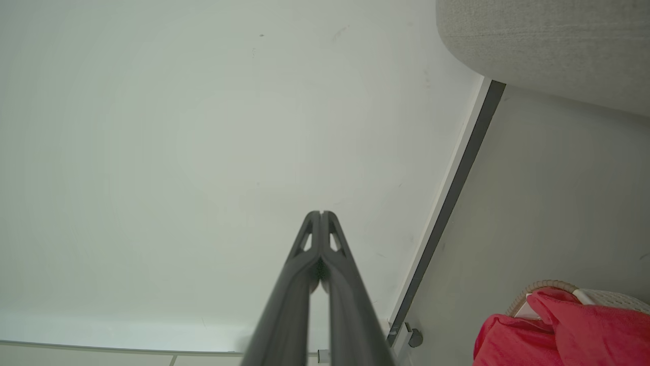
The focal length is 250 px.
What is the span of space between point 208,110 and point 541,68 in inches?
23.98

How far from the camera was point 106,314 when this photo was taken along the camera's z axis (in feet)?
3.127

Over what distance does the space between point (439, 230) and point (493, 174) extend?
0.254 meters

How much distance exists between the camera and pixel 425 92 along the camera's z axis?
1.945ft

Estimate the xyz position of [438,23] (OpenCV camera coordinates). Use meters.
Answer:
(0.156, -0.247, 0.332)

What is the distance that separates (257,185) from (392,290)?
0.663 metres

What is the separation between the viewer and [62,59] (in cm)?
50.4

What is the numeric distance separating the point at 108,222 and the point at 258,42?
0.684 metres

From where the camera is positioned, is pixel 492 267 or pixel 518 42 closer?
pixel 518 42

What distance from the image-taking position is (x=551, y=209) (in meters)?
0.477

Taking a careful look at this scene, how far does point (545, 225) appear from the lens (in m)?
0.489

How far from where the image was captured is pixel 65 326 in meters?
0.985

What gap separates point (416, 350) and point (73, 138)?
1.279m

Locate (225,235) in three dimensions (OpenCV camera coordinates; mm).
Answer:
(-315, 102, 782)

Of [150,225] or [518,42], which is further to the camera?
[150,225]

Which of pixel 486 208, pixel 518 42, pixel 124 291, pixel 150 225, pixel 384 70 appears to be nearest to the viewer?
pixel 518 42

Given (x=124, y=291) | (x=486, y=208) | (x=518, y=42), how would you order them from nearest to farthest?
(x=518, y=42)
(x=486, y=208)
(x=124, y=291)

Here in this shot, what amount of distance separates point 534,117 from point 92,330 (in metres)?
1.691

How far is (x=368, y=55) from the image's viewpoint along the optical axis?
543mm

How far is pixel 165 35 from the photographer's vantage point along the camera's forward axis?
49.9 centimetres

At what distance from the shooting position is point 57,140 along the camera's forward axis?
0.593m

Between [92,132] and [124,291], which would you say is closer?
[92,132]

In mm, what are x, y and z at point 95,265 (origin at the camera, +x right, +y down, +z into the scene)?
(-782, 215, 816)
